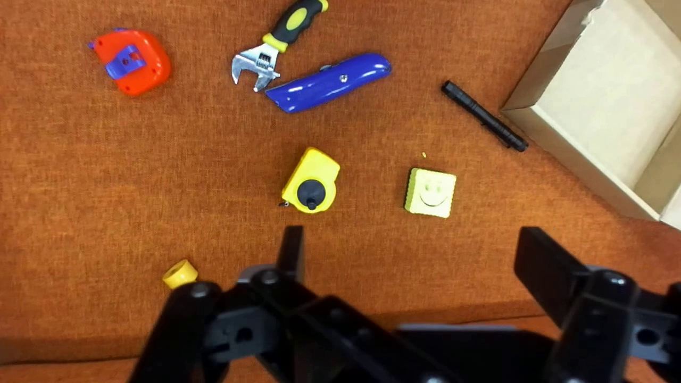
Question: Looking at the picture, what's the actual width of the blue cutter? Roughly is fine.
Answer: Approximately 0.03 metres

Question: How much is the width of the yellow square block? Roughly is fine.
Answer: Approximately 0.05 metres

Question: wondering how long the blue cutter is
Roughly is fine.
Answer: Approximately 0.13 metres

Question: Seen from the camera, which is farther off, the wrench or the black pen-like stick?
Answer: The black pen-like stick

